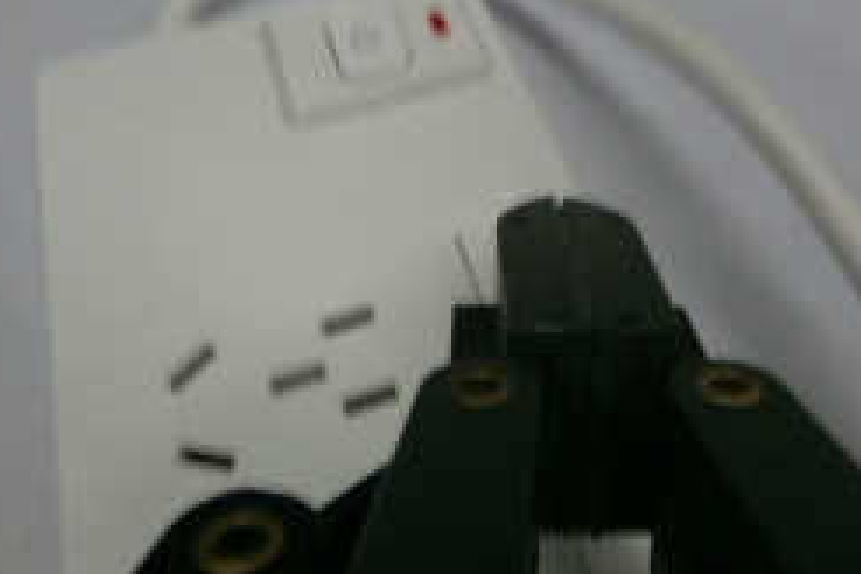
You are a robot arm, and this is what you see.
> Reading the image from its top edge downward, does the power strip located at 295,152 come after the switch located at 365,40?
yes
> A hand reaching in from which edge of the photo is less likely to knock the power strip located at 295,152, left or right?
right
> If we cropped this photo down to only its right half, would the power strip located at 295,152 still be in it?
no
